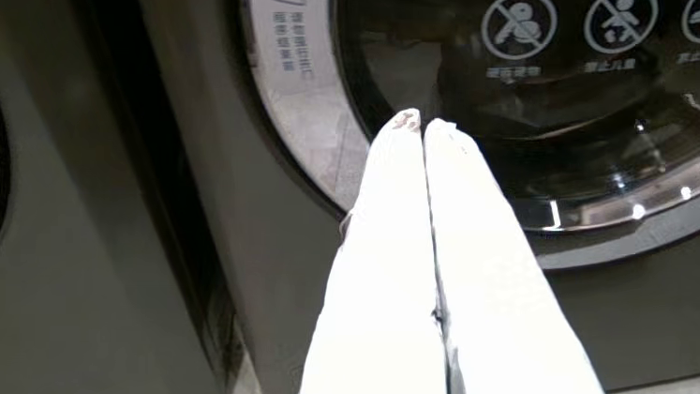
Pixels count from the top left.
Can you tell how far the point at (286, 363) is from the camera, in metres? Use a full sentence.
The depth of the point at (286, 363) is 0.697 metres.
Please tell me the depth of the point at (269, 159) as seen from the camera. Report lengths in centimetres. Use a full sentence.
Measured from the camera, the point at (269, 159) is 48.4 centimetres away.
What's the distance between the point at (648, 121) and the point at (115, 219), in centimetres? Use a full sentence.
The segment joining the point at (648, 121) and the point at (115, 219) has a length of 46.6 centimetres.
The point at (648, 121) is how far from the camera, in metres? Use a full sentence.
The point at (648, 121) lies at roughly 0.501 metres from the camera.
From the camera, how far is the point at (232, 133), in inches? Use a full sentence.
The range from the camera to the point at (232, 133) is 18.5 inches.
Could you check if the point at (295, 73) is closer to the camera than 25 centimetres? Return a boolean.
False
